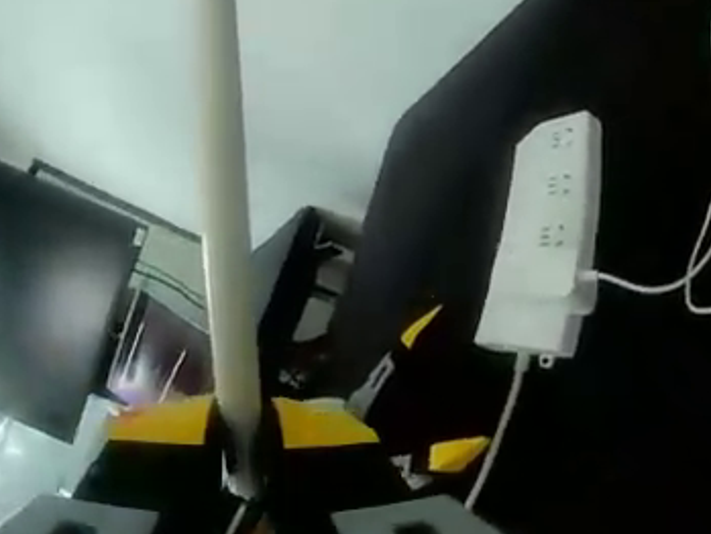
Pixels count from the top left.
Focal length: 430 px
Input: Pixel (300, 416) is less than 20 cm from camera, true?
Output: Yes.
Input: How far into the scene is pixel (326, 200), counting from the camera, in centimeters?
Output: The distance from the camera to pixel (326, 200) is 157.0 cm.
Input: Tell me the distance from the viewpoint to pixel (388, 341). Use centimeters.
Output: Pixel (388, 341) is at a depth of 58.3 cm.
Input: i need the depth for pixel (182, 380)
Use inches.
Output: The camera sees pixel (182, 380) at a depth of 36.0 in.
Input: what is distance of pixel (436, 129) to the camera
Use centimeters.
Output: Pixel (436, 129) sits 70.4 cm from the camera.
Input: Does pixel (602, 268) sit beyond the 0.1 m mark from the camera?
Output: Yes.
